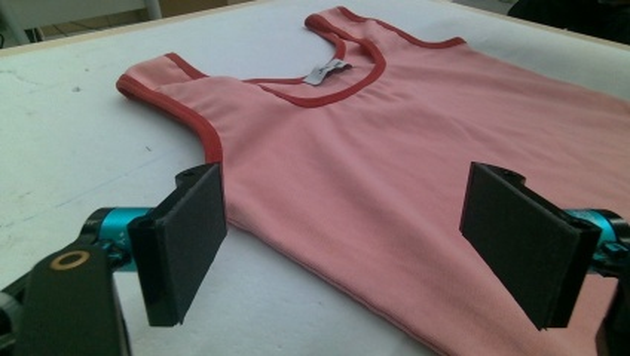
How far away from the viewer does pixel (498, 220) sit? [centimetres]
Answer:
8.8cm from the camera.
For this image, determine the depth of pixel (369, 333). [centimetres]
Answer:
Maybe 12.3cm.
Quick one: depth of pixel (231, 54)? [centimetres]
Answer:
Its depth is about 31.0cm.
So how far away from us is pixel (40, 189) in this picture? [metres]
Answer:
Looks like 0.164m.
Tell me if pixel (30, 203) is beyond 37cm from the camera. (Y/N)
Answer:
N
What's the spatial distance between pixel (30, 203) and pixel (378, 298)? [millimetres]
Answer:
About 171mm, straight-line.
